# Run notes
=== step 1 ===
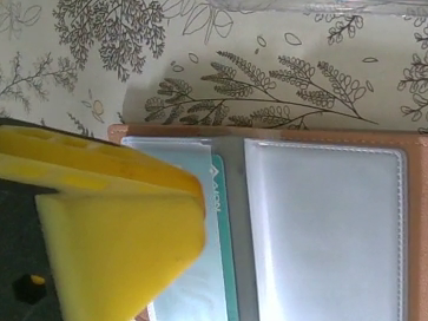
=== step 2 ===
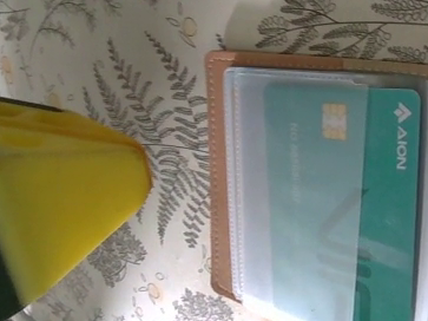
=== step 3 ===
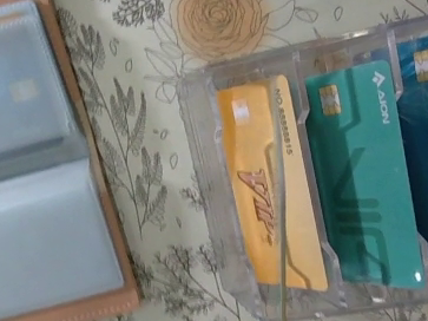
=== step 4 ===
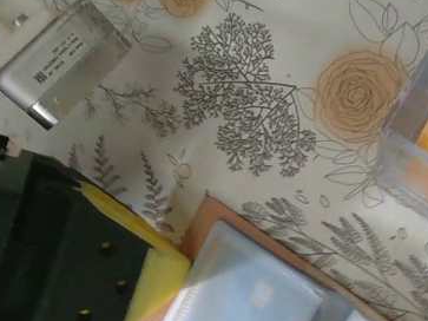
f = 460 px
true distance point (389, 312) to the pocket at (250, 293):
5.8 centimeters
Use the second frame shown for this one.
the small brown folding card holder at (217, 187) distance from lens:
19.0 centimeters
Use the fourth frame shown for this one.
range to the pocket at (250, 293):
19.5 centimeters
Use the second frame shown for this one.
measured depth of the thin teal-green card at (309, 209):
15.1 centimeters
